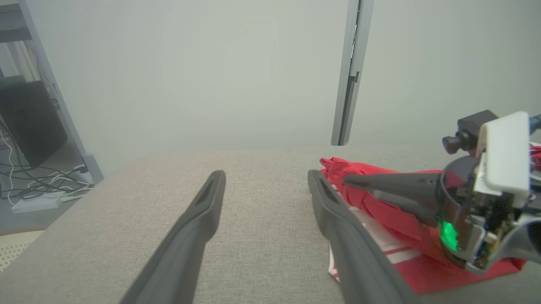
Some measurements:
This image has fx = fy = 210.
Find how much deeper the spot at pixel (x=419, y=11) is than the spot at pixel (x=285, y=253) in this image.
Answer:
36.6 cm.
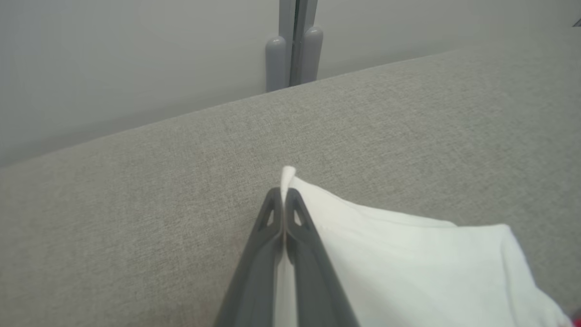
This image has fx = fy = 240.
Find how much deeper the spot at pixel (x=403, y=65) is than the spot at pixel (x=488, y=146) in this image.
Answer:
4.6 cm.
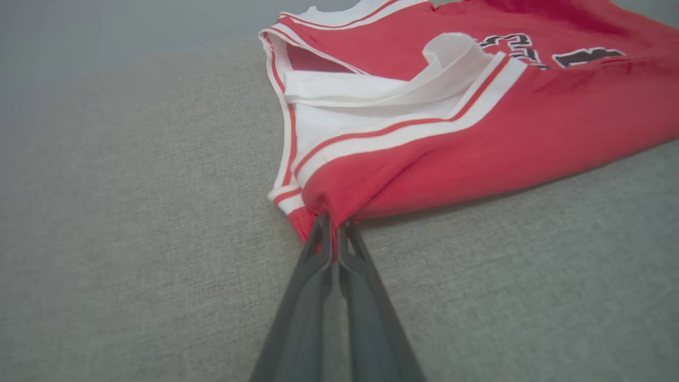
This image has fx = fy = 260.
Find how much deeper the spot at pixel (x=103, y=125) is than the spot at pixel (x=591, y=201) in this image.
Answer:
4.5 cm.
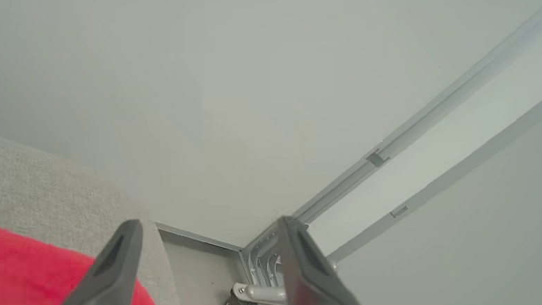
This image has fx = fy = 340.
Find how much deeper the spot at pixel (x=248, y=159) is than the spot at pixel (x=8, y=114) in this image.
Answer:
20.9 cm.
